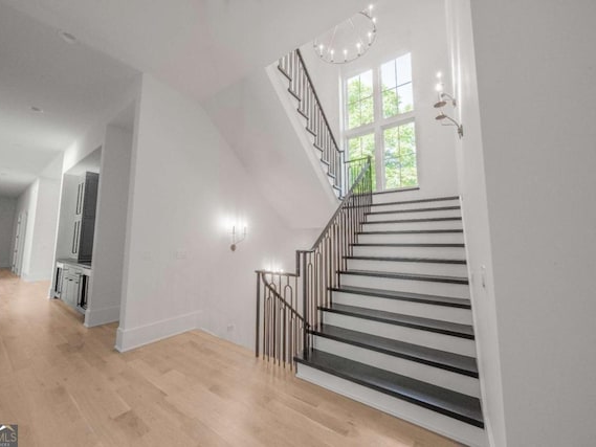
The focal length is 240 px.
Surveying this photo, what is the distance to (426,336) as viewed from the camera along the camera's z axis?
88.0 inches

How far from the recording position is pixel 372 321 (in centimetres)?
252

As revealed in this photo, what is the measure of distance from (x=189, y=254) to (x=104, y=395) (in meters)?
1.78

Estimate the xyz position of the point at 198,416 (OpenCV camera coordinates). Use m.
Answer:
(-0.72, 1.37, 1.68)

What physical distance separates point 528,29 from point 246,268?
14.0 feet

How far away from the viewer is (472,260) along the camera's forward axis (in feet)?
6.58

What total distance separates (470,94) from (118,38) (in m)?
3.29

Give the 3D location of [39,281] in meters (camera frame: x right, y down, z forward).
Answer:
(-7.48, 1.66, 6.57)

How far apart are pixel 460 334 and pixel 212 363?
7.52ft

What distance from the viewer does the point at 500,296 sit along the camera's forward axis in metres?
1.00

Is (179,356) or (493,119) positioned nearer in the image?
(493,119)

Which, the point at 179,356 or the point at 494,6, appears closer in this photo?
the point at 494,6

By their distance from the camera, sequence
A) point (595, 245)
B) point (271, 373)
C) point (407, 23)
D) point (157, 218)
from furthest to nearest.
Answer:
1. point (407, 23)
2. point (157, 218)
3. point (271, 373)
4. point (595, 245)

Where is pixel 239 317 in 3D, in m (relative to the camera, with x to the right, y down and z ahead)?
(-1.06, 1.67, 4.24)

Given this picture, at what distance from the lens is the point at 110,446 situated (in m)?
1.39

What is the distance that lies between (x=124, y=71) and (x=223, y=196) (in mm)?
2017

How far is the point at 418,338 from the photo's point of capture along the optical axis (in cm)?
227

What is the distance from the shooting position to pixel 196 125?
141 inches

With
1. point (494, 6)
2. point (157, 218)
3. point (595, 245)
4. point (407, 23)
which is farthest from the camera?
point (407, 23)

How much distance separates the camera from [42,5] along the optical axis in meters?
2.06

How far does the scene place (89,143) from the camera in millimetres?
4127

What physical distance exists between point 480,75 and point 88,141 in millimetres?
5606

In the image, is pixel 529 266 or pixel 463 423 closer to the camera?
pixel 529 266
